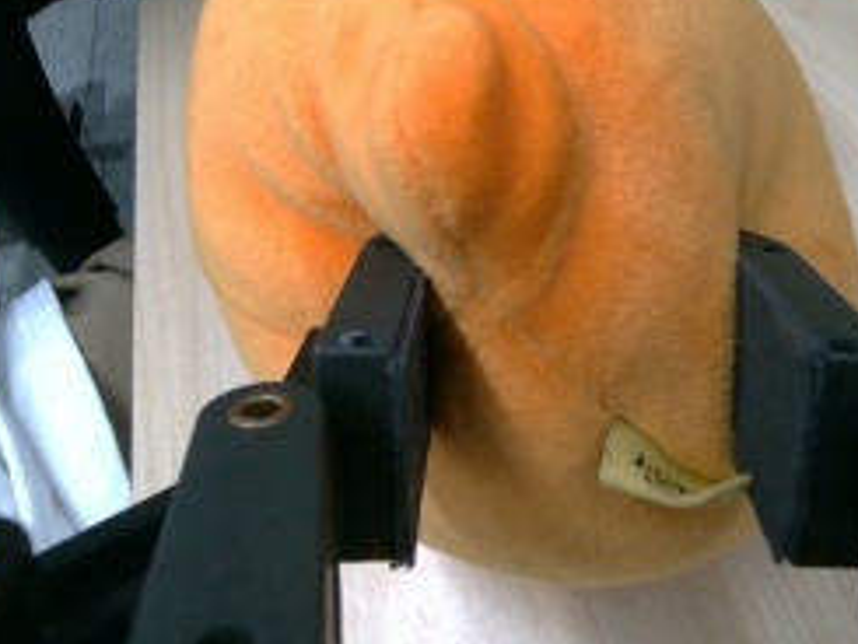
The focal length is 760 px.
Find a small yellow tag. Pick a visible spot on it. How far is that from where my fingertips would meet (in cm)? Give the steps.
Where the fingertips would meet: at (557, 271), depth ≈ 11.2 cm
Small yellow tag: at (656, 474), depth ≈ 8.9 cm
Forward = object depth - fingertip depth = 8.9 - 11.2 = -2.3 cm
Right of the fingertips ≈ 1.0 cm
Down from the fingertips ≈ 2.2 cm
Total distance = √(forward² + right² + down²) = √((-2.3)² + 1.0² + 2.2²) = 3.3 cm
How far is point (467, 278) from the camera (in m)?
0.09
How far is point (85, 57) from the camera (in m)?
1.51
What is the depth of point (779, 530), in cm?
7.7
